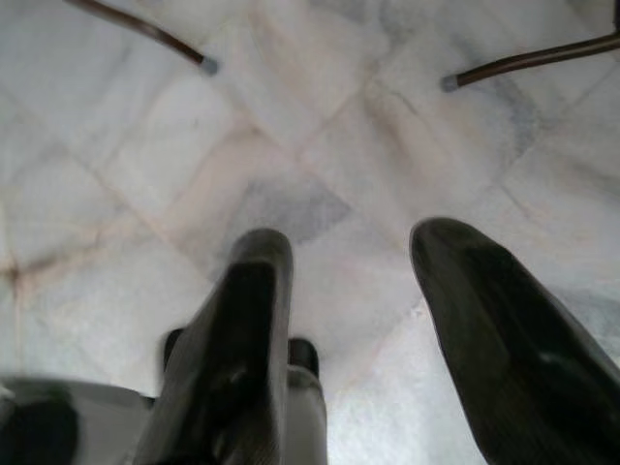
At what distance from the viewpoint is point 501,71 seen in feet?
2.072

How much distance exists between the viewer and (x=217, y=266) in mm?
666

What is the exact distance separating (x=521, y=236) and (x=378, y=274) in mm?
253

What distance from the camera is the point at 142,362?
648 millimetres

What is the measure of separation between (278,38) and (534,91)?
47.6 centimetres

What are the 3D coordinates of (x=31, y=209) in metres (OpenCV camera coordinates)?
(-0.508, -0.039, 0.696)

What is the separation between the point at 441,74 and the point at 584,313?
477 mm

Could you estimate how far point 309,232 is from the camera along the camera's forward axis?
0.670m

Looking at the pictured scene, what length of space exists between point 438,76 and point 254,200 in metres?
0.402

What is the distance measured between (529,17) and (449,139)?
292 millimetres

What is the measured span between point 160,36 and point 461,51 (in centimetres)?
53.2

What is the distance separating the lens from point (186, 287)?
0.663 metres

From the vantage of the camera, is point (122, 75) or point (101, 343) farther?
point (122, 75)

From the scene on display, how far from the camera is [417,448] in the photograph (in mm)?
619

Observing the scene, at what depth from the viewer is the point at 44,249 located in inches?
26.91

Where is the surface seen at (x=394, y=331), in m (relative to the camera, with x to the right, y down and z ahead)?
(0.135, 0.166, 0.643)

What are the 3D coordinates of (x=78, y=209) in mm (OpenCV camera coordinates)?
(-419, -38, 691)

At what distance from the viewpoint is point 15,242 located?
2.256 ft

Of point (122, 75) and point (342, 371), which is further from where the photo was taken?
point (122, 75)

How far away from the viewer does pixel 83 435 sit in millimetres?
291
